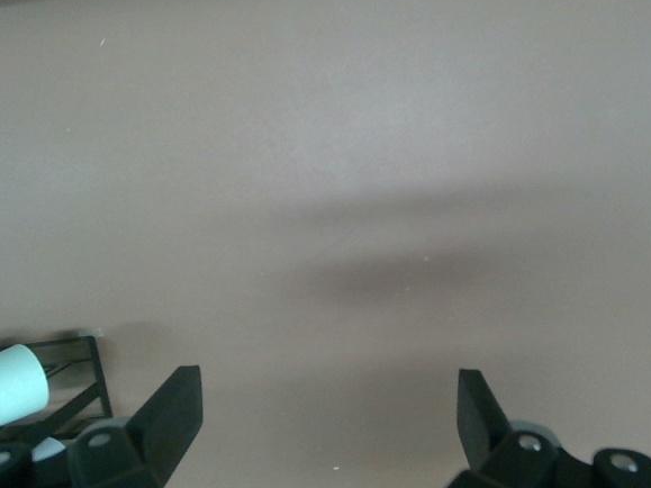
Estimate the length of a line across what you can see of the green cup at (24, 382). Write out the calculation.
True span ~ 7.2 cm
Edges: (24, 345), (24, 416)
Span in pixels = 416 - 345 = 71 px
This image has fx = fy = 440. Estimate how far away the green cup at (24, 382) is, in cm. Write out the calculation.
Distance from the camera = focal length * true span / span in pixels = 440 * 7.2 / 71 = 44.6 cm
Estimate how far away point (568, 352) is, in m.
0.53
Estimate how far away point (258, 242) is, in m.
0.53
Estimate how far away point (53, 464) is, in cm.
10.5
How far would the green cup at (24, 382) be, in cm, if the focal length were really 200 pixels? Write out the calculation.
Distance from the camera = focal length * true span / span in pixels = 200 * 7.2 / 71 = 20.3 cm
